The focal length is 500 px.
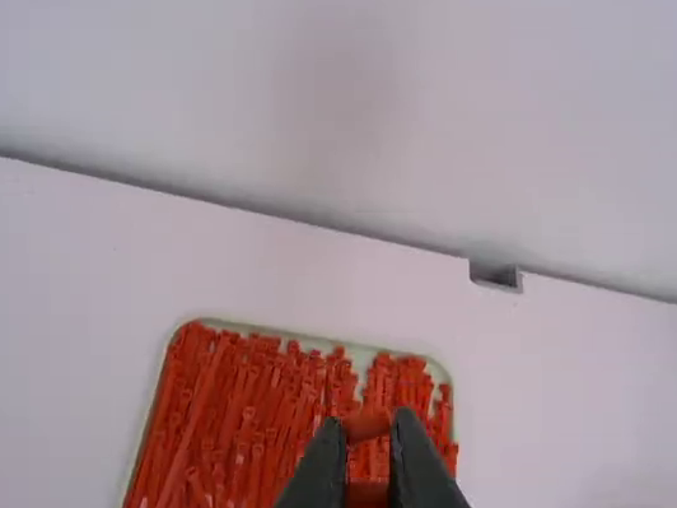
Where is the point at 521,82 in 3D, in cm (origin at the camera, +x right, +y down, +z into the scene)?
(14.5, -13.7, 38.6)

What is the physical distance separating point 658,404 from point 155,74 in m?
0.603

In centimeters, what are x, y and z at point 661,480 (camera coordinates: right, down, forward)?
(32.6, 22.9, 47.8)

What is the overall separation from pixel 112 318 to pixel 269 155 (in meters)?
0.204

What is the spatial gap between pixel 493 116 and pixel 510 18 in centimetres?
8.9

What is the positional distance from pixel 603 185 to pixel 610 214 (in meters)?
0.049

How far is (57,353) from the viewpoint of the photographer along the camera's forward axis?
41.5 centimetres

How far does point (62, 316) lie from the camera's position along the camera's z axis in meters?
0.431

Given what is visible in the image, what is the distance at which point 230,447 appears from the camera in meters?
0.398

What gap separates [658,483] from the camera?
477 millimetres

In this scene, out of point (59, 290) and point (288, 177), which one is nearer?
point (59, 290)

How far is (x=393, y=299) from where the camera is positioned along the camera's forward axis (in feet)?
1.690

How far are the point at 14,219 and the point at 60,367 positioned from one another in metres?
0.152

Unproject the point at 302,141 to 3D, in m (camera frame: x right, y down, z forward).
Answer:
(-0.033, -0.104, 0.466)

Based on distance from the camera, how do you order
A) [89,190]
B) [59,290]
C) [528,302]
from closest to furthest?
[59,290], [89,190], [528,302]

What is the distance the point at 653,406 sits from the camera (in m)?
0.520

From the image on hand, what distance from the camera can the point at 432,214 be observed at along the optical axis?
0.537 m

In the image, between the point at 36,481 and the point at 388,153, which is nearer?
the point at 36,481

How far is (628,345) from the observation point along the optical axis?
0.554m

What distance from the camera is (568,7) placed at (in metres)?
0.332

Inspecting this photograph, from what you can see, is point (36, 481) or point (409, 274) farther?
point (409, 274)

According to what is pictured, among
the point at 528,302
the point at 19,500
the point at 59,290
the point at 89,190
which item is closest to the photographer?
the point at 19,500

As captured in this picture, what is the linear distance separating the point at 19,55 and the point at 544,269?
575 millimetres
